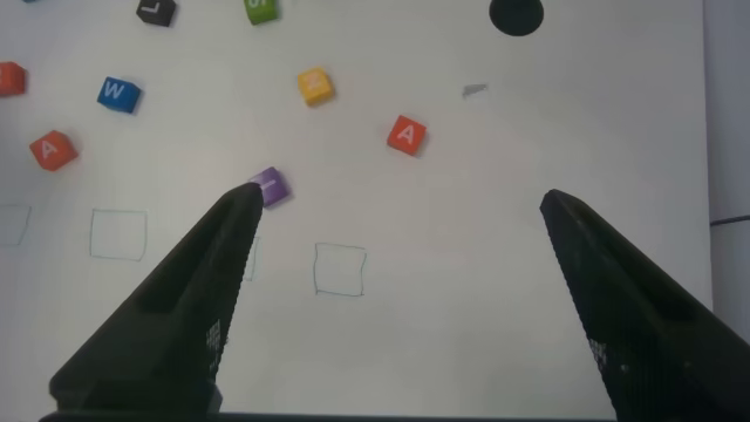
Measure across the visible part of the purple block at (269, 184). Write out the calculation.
Real size: about 3.2 cm
Opposite edges: (262, 172), (278, 201)
Size in the image = sqrt((278 - 262)^2 + (201 - 172)^2) = 33 px
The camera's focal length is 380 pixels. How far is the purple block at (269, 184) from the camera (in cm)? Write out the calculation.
Distance = focal length * real size / size in the image = 380 * 3.2 / 33 = 36.8 cm
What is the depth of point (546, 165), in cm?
39.0
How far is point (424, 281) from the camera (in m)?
0.373
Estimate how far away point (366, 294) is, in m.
0.372
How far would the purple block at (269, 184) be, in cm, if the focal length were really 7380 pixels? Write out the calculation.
Distance = focal length * real size / size in the image = 7380 * 3.2 / 33 = 715.6 cm
